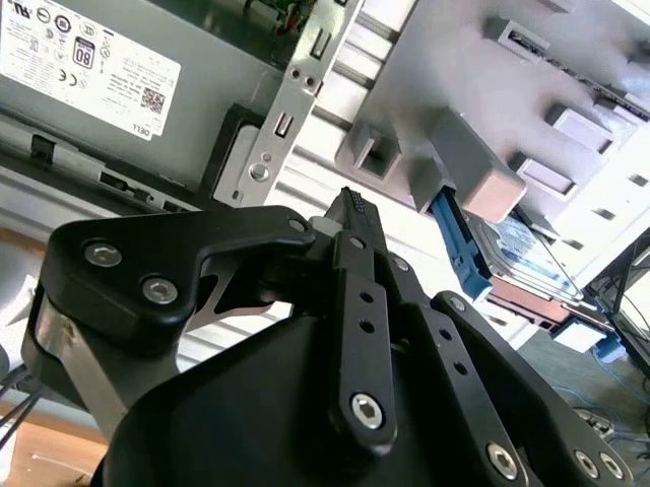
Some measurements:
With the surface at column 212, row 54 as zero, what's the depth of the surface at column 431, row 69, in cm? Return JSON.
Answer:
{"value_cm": 14.0}
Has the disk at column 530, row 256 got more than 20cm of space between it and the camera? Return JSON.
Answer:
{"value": true}
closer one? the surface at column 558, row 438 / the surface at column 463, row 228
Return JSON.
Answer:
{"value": "surface at column 558, row 438"}
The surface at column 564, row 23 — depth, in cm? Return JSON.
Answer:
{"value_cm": 29.7}
